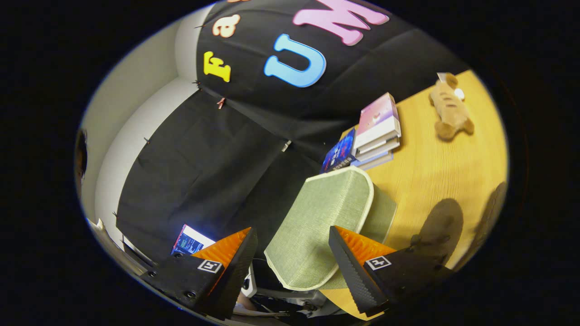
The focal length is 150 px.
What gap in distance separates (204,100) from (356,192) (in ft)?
5.358

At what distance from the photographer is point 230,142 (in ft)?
3.582

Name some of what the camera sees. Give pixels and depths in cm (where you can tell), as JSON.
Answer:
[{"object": "wooden table", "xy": [435, 168]}, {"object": "green fabric storage box", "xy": [384, 213], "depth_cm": 25.0}, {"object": "lit screen", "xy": [190, 240], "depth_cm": 65.2}, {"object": "brown plush toy", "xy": [451, 108]}]

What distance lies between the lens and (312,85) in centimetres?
66.4

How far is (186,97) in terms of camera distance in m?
1.145

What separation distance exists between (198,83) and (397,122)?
5.994ft

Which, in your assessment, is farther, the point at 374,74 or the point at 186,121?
the point at 186,121

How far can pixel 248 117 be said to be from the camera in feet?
3.963

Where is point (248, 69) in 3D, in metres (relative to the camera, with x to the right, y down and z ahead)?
(-0.294, -0.730, 0.713)

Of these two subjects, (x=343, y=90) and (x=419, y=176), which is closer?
(x=419, y=176)

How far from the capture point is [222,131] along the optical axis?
111.0cm

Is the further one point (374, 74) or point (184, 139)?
point (184, 139)

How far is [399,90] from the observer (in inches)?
16.69

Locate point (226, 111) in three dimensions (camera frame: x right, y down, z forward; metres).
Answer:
(-0.637, -0.619, 1.191)

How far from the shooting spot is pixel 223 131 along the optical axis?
1108mm

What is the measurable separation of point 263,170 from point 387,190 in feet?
2.884

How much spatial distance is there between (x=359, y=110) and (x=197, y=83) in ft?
5.363

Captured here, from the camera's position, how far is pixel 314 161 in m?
1.215
